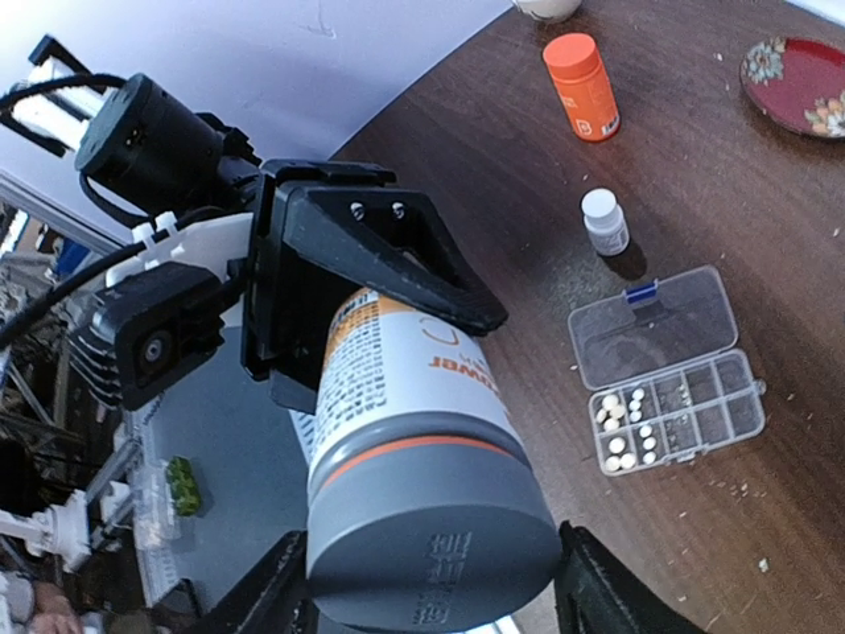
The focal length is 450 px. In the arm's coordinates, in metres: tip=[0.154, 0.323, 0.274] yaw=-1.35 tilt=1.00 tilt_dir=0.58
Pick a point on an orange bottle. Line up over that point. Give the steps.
Orange bottle: pixel (571, 56)
Going straight down, the gripper lands at: (436, 553)
Error right in the image ≈ 0.070 m
Error up in the image ≈ 0.373 m
Image right, in the arm's axes = (cos(yaw), sin(yaw)) = (cos(-1.35), sin(-1.35)) = (0.219, -0.976)
Image up, in the arm's axes = (-sin(yaw), cos(yaw)) = (0.976, 0.219)
Move = error right * image right + error up * image up = 0.070 * (0.219, -0.976) + 0.373 * (0.976, 0.219) = (0.379, 0.013) m
Target = tip + move = (0.154, 0.323) + (0.379, 0.013) = (0.533, 0.336) m
Distance to move = sqrt(0.379^2 + 0.013^2) = 0.379 m
Lined up to begin with (within 0.02 m)? 0.379 >= 0.02, so no
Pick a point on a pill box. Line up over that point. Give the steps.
Pill box: pixel (662, 337)
Going straight down, the gripper lands at: (436, 553)
Error right in the image ≈ 0.066 m
Error up in the image ≈ 0.141 m
Image right, in the arm's axes = (cos(yaw), sin(yaw)) = (cos(-1.35), sin(-1.35)) = (0.219, -0.976)
Image up, in the arm's axes = (-sin(yaw), cos(yaw)) = (0.976, 0.219)
Move = error right * image right + error up * image up = 0.066 * (0.219, -0.976) + 0.141 * (0.976, 0.219) = (0.152, -0.034) m
Target = tip + move = (0.154, 0.323) + (0.152, -0.034) = (0.306, 0.289) m
Distance to move = sqrt(0.152^2 + (-0.034)^2) = 0.156 m
Lined up to begin with (within 0.02 m)? 0.156 >= 0.02, so no
